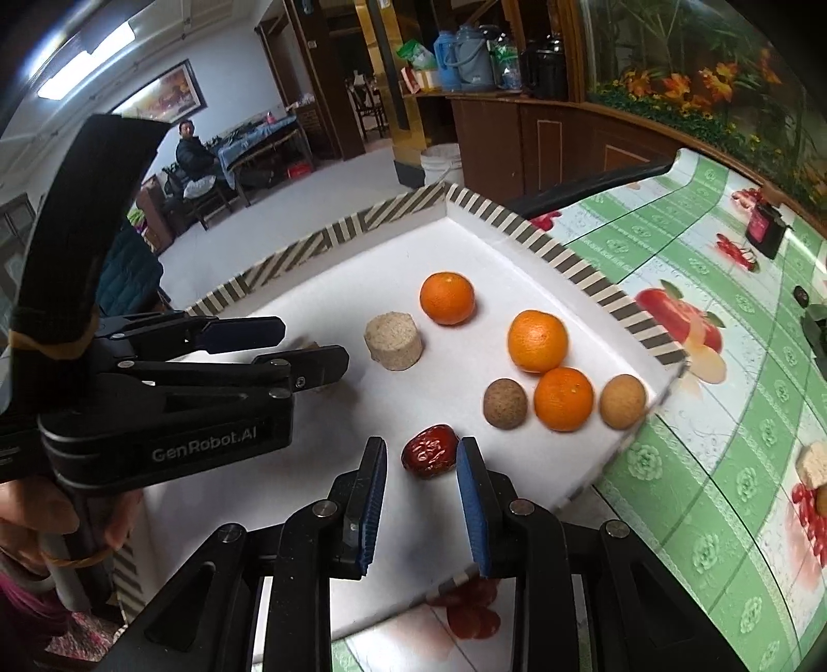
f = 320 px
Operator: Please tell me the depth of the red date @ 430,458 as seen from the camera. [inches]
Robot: 5.3 inches
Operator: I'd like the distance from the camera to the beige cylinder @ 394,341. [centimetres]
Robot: 16.9 centimetres
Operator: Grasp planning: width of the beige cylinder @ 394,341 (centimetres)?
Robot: 3.0 centimetres
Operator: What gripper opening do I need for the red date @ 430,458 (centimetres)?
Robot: 2.7 centimetres
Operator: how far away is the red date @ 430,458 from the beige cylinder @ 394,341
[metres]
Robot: 0.066 metres
